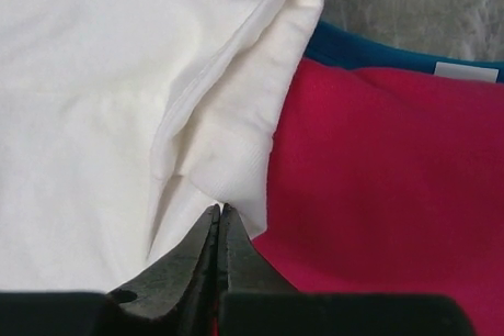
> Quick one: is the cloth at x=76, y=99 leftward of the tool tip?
yes
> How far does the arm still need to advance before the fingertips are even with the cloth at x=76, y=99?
0.079 m or so.
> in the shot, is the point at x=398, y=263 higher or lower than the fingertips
In the shot, the point at x=398, y=263 appears lower than the fingertips.
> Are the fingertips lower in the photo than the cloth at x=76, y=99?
Yes.
